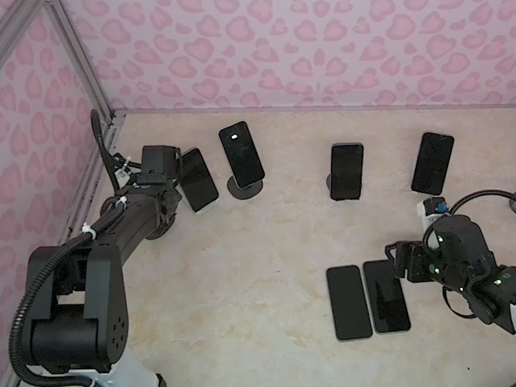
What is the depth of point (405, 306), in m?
0.88
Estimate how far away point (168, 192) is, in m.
0.71
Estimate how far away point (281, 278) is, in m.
0.93
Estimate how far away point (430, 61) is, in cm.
115.5
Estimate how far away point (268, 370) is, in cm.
81.3
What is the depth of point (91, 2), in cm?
100.4
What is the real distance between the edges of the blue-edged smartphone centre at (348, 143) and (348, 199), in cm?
13.5
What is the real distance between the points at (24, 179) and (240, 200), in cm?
45.1
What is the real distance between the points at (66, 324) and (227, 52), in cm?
78.1
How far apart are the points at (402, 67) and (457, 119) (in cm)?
21.7
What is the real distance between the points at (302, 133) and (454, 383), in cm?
65.5
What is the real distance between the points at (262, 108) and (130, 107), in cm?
37.3
